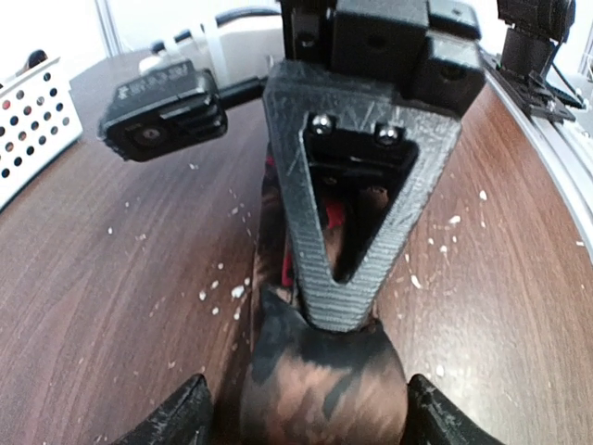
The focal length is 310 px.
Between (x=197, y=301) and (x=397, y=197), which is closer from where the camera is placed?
(x=397, y=197)

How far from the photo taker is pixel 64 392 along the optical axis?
0.093 metres

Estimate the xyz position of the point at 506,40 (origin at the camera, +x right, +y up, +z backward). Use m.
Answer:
(0.237, 0.225, -0.266)

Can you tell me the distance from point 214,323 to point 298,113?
0.278 ft

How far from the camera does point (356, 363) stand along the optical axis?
74mm

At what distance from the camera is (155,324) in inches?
4.61

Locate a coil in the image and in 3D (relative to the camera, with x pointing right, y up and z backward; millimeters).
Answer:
(320, 380), at (4, -36, -70)

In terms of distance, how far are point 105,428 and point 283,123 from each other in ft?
0.420

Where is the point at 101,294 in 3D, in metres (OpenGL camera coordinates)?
(-0.098, -0.030, -0.127)

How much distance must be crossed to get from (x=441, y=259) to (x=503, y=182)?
8.6 cm

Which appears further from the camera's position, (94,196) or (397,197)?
(94,196)

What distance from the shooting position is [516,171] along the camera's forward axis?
0.178m

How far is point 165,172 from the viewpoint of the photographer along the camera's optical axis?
0.189 metres

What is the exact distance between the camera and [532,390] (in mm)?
88

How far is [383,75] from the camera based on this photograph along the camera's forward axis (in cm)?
9.0

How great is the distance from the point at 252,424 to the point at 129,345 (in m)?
0.074

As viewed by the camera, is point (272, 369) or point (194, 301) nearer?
point (272, 369)

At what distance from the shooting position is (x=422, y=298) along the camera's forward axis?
12.1 centimetres
